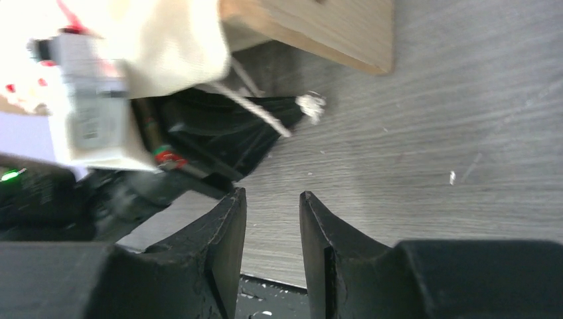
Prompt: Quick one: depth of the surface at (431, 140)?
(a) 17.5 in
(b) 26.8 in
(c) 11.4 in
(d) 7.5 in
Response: d

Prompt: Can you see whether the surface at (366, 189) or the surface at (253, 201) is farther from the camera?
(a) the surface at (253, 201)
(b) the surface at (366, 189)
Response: a

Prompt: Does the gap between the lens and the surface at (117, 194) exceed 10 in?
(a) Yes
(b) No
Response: b

